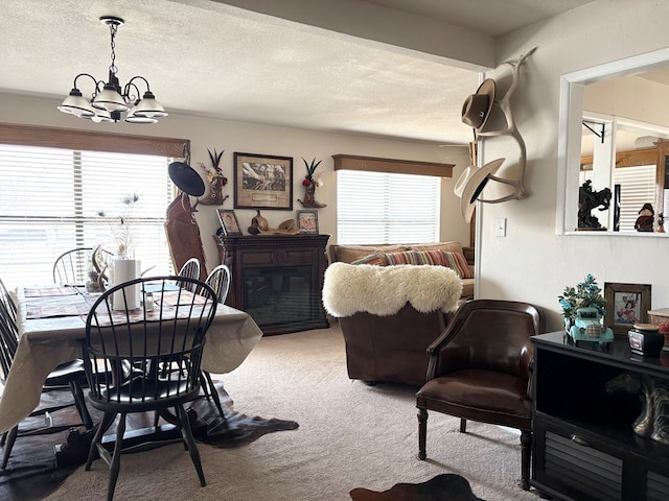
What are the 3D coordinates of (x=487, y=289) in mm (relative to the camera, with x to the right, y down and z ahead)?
(957, 245, 3105)

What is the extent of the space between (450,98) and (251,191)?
2.37m

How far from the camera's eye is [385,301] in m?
3.29

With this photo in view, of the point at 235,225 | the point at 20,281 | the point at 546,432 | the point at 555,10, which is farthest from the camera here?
the point at 235,225

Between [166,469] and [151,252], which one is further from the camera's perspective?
[151,252]

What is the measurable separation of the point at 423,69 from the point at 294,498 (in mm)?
2882

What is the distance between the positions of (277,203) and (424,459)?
12.4 ft

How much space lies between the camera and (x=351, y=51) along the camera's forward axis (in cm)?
321

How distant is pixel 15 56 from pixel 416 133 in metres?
4.17

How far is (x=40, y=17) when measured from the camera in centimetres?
269

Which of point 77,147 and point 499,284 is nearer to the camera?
point 499,284

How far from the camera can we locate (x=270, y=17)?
90.7 inches

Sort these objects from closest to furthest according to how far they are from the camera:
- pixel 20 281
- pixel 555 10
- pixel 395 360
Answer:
pixel 555 10, pixel 395 360, pixel 20 281

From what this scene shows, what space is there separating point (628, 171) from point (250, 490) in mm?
5829

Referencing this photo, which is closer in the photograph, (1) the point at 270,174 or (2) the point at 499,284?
(2) the point at 499,284

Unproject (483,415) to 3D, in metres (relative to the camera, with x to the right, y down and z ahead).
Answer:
(0.69, 0.77, 2.31)

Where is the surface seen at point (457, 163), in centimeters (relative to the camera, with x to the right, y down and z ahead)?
(177, -126, 717)

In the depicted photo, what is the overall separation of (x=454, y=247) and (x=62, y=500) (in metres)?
5.52

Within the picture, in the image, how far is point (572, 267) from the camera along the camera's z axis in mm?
2629

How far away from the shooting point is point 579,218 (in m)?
2.70

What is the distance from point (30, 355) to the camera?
2172 millimetres

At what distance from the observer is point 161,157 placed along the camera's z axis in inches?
200

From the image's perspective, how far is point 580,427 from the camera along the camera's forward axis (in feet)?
6.68
